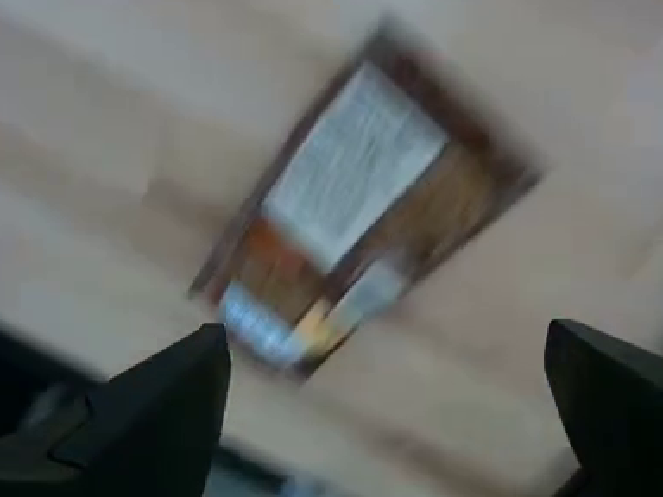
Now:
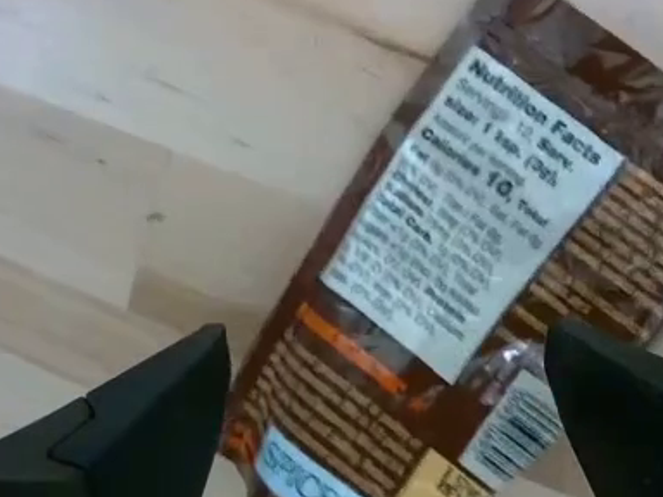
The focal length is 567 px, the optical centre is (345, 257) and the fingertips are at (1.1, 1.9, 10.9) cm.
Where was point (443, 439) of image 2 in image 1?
[329, 292]
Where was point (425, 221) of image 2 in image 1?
[325, 172]
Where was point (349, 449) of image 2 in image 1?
[274, 297]
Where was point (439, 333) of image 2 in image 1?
[331, 235]
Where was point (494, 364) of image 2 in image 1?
[356, 261]
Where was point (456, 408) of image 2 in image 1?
[336, 277]
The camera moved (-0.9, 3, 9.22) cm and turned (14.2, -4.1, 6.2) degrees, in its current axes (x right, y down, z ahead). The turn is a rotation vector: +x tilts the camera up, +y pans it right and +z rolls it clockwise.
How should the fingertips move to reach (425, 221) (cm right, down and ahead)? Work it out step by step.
Same point in image 1: (325, 172)
Lens distortion: small
Corrected for the turn = (325, 172) rotated by (-14.2, 4.1, -6.2) degrees = (364, 314)
Parallax in y = 314 - 221 = 93 px
Pixels from centre = 314 - 257 = 57 px
Depth = (focal length * move down - pixels from centre * move ahead) / parallax = (567 * 3 - 57 * 9.22) / 93 = (1701 - 525.54) / 93 = 1175.46 / 93 = 12.6 cm
Right of the camera = (x - centre x) * depth / focal length = (425 - 345) * 12.6 / 567 = 1.8 cm
Down from the camera = (y - centre y) * depth / focal length = (221 - 257) * 12.6 / 567 = -0.8 cm
Offset = (right, down, depth) - fingertips = (1.8, -0.8, 12.6) - (1.1, 1.9, 10.9) = (0.7, -2.7, 1.7) cm
If I closed now, would that point be between the fingertips? no
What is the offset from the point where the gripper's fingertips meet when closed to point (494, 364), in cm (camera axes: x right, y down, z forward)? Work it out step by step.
Same point in image 1: (356, 261)
Lens distortion: small
Corrected for the turn = (356, 261) rotated by (-14.2, 4.1, -6.2) degrees = (406, 401)
Parallax in x = 406 - 494 = -88 px
Pixels from centre = 406 - 345 = 61 px
Depth = (focal length * move right - pixels from centre * move ahead) / parallax = (567 * (-0.9) - 61 * 9.22) / (-88) = (-510.3 - 562.42) / (-88) = -1072.72 / (-88) = 12.2 cm
Right of the camera = (x - centre x) * depth / focal length = (494 - 345) * 12.2 / 567 = 3.2 cm
Down from the camera = (y - centre y) * depth / focal length = (364 - 257) * 12.2 / 567 = 2.3 cm
Offset = (right, down, depth) - fingertips = (3.2, 2.3, 12.2) - (1.1, 1.9, 10.9) = (2.1, 0.4, 1.3) cm
If I closed now, would that point be between the fingertips? maybe
